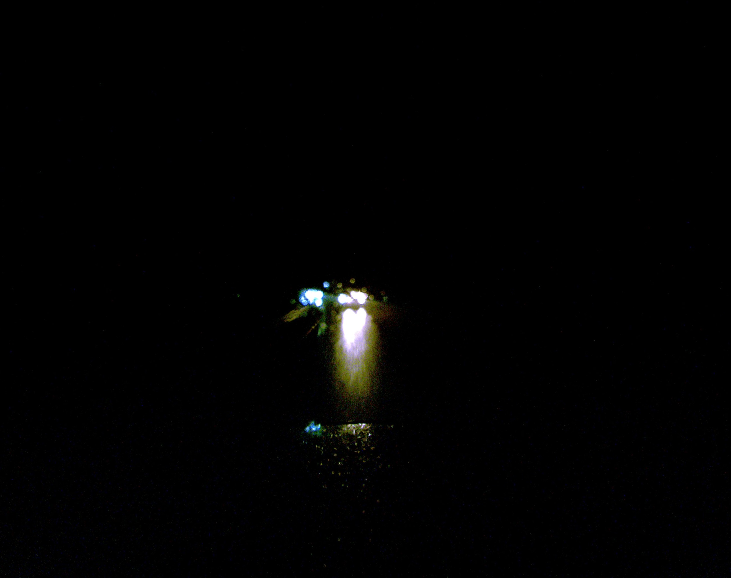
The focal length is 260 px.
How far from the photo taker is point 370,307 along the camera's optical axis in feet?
73.4

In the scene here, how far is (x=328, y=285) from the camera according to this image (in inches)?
2530

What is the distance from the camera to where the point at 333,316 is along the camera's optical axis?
1611 centimetres

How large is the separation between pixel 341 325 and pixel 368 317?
295 centimetres

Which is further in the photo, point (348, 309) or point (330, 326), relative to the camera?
point (348, 309)

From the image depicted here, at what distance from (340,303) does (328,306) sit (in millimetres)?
4008

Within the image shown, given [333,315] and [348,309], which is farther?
[348,309]

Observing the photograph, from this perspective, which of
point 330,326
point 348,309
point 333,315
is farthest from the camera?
point 348,309

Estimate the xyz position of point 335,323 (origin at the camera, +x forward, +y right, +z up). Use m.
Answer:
(12.76, -1.59, -1.58)

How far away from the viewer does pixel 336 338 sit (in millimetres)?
8914

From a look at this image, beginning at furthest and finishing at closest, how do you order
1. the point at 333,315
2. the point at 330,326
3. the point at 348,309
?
the point at 348,309 → the point at 333,315 → the point at 330,326

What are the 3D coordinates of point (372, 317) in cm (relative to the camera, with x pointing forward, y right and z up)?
(1465, 33, -148)

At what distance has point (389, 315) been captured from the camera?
15824mm

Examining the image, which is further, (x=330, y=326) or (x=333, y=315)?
(x=333, y=315)

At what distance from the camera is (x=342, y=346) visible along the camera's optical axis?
301 inches

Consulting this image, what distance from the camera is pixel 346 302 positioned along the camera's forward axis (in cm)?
2295

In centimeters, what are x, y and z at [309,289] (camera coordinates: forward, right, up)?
(7877, -1752, 88)

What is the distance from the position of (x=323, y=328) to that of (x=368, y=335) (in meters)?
2.97

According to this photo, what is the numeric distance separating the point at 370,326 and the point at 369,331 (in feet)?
4.78

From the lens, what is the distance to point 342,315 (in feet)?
54.6

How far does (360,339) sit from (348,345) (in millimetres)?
977

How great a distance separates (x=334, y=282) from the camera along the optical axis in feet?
195

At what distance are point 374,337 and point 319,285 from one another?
58.5 metres
